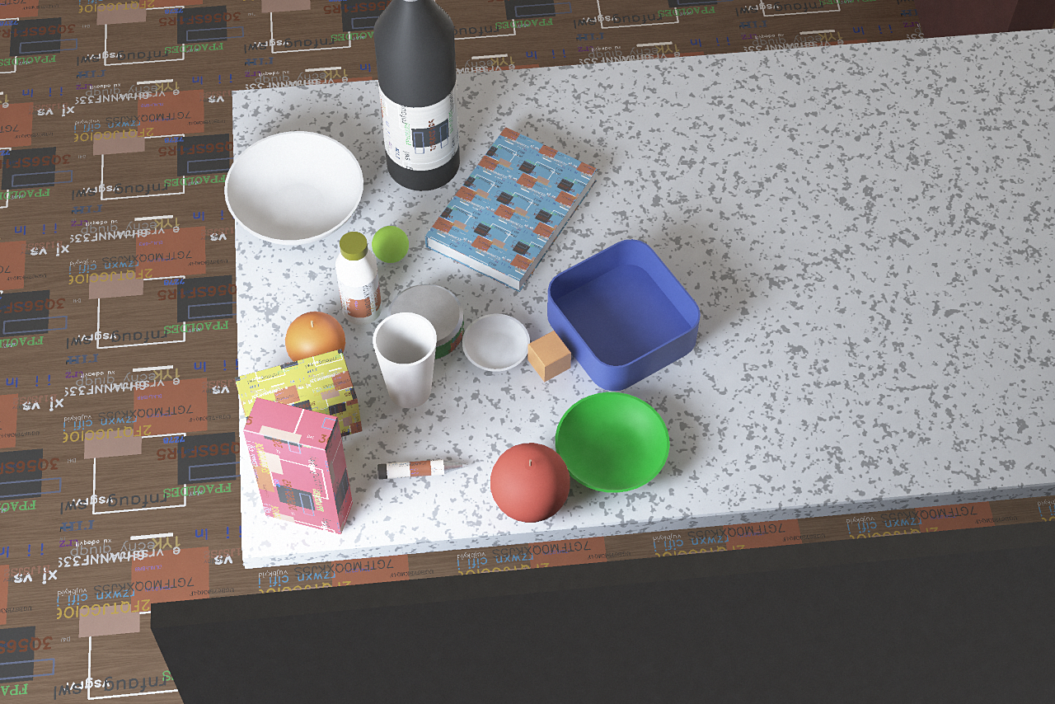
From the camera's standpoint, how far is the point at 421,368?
1903mm

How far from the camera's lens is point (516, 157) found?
84.08 inches

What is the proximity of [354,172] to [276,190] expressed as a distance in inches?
3.90

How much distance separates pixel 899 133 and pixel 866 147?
0.05 meters

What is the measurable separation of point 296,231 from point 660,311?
435mm

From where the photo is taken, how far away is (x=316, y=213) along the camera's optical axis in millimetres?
2115

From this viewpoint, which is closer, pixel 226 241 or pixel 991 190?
pixel 991 190

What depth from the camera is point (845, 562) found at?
135.8cm

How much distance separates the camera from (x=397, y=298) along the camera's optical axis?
79.40 inches

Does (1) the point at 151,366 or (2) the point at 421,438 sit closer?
(2) the point at 421,438

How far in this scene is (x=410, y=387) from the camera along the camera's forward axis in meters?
1.94

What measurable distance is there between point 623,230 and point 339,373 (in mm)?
401

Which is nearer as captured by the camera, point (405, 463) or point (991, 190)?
point (405, 463)

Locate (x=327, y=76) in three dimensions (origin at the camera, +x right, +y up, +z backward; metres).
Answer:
(-0.360, 0.497, -3.245)

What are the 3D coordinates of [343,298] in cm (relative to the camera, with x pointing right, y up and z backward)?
(-20.5, 6.0, -200.5)

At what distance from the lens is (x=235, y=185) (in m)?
2.10

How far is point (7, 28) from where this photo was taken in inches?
129.92
